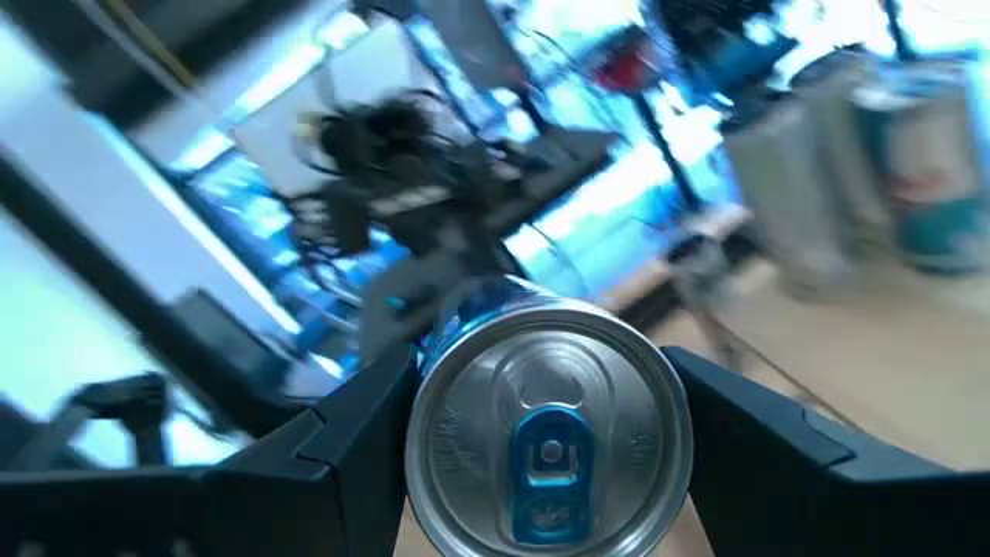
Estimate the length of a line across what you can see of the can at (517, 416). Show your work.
Real size ≈ 4.8 cm
Edge pixels: (410, 416), (689, 416)
Apparent size = 689 − 410 = 279 px
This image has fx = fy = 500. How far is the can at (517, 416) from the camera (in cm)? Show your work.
Distance from the camera = focal length × real size / apparent size = 500 × 4.8 / 279 = 8.6 cm
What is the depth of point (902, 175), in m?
0.31
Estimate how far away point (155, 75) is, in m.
2.98
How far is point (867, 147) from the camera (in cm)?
33.1
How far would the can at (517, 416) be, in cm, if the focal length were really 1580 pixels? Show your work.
Distance from the camera = focal length × real size / apparent size = 1580 × 4.8 / 279 = 27.2 cm
